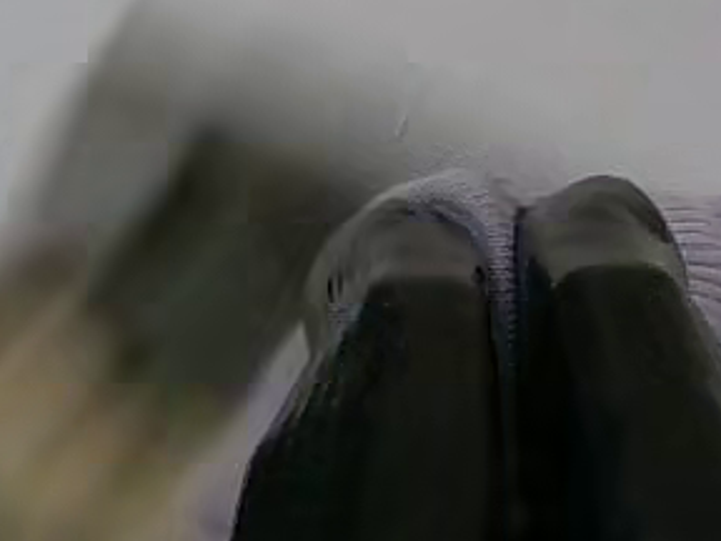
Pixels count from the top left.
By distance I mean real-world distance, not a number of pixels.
Pixel column 391, row 244 from pixel column 491, row 359, distance? Tell me briefly. -> Around 1.6 centimetres.
camera to pixel column 339, row 354 distance pls
Tell me briefly. -> About 6.9 centimetres.
How far is pixel column 391, row 244 from me, looking through this camera? Tell me briefly. -> Close to 8.1 centimetres.
In this picture, how far from the camera is pixel column 444, row 434? Answer in a sentence. -> It's roughly 6.2 centimetres from the lens.
Where along the depth axis is pixel column 401, row 291, counting from the camera? Answer in a sentence. -> I'd estimate 7.1 centimetres.
Please determine how far apart pixel column 582, row 199 and pixel column 627, row 214 are. Tell me briefly. -> About 0.6 centimetres apart.
what depth is pixel column 491, row 359 at
Tell me briefly. -> Maybe 6.9 centimetres.
What's the depth to pixel column 582, row 199? Tell me briefly. -> Roughly 9.0 centimetres.
